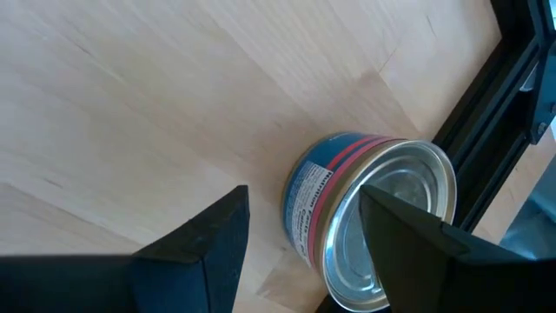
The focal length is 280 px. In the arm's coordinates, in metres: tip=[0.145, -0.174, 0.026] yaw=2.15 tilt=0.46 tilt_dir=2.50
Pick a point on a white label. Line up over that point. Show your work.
White label: at (317, 175)
Where the gripper would land: (263, 176)
Offset right in the image ≈ 0.019 m
Offset up in the image ≈ 0.004 m
Image right, in the arm's axes = (cos(yaw), sin(yaw)) = (cos(2.15), sin(2.15)) = (-0.547, 0.837)
Image up, in the arm's axes = (-sin(yaw), cos(yaw)) = (-0.837, -0.547)
Move = offset right · image right + offset up · image up = 0.019 · (-0.547, 0.837) + 0.004 · (-0.837, -0.547) = (-0.014, 0.014) m
New position = tip + move = (0.145, -0.174) + (-0.014, 0.014) = (0.131, -0.160) m
Distance to move = √((-0.014)² + 0.014²) = 0.01980 m
Lined up before the move (within 0.02 m)? 0.01980 < 0.02, so yes
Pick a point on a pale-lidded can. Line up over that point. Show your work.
Pale-lidded can: at (352, 160)
Where the gripper would land: (263, 176)
Offset right in the image ≈ 0.030 m
Offset up in the image ≈ 0.013 m
Image right, in the arm's axes = (cos(yaw), sin(yaw)) = (cos(2.15), sin(2.15)) = (-0.547, 0.837)
Image up, in the arm's axes = (-sin(yaw), cos(yaw)) = (-0.837, -0.547)
Move = offset right · image right + offset up · image up = 0.030 · (-0.547, 0.837) + 0.013 · (-0.837, -0.547) = (-0.027, 0.018) m
New position = tip + move = (0.145, -0.174) + (-0.027, 0.018) = (0.118, -0.156) m
Distance to move = √((-0.027)² + 0.018²) = 0.032 m
Lined up before the move (within 0.02 m)? 0.032 ≥ 0.02, so no
